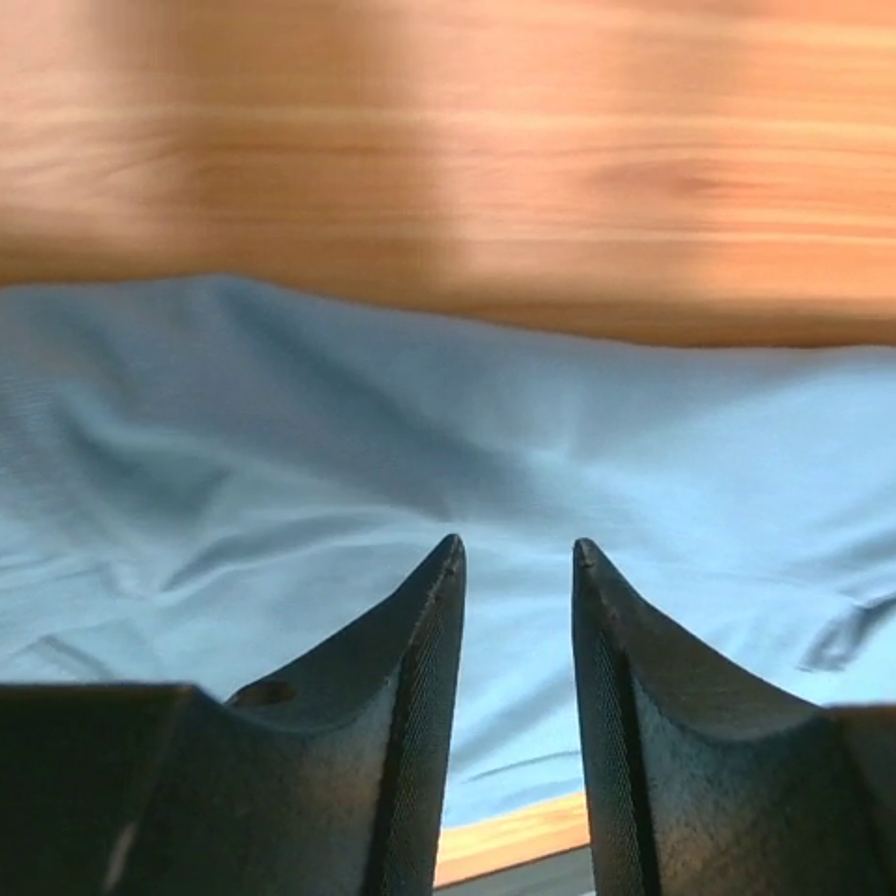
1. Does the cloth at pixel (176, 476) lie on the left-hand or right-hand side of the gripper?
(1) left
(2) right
(1) left
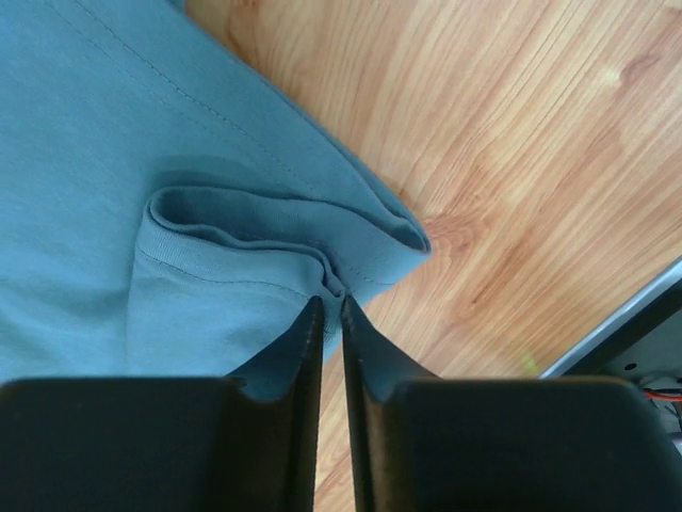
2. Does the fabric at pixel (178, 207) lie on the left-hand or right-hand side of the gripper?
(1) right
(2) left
(2) left
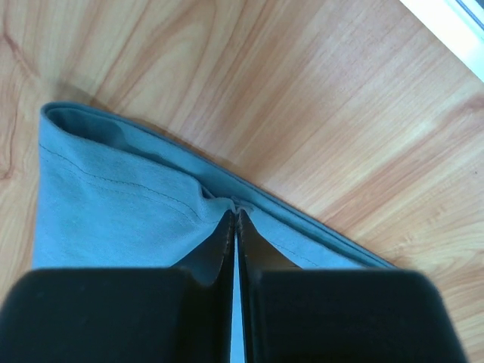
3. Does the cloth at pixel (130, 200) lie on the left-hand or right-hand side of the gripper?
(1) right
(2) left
(2) left
